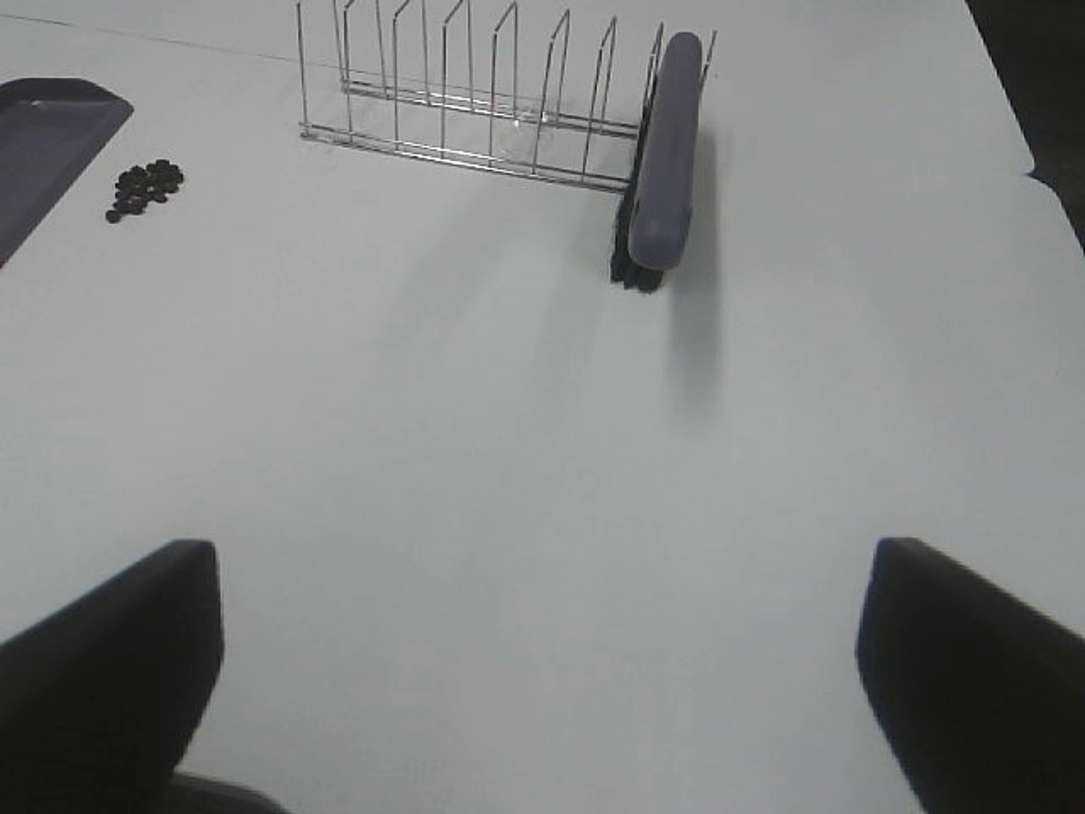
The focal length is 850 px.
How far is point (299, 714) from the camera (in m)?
0.35
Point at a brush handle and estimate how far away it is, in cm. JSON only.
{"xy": [665, 182], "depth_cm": 40.8}
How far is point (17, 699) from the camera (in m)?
0.08
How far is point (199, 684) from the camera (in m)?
0.11
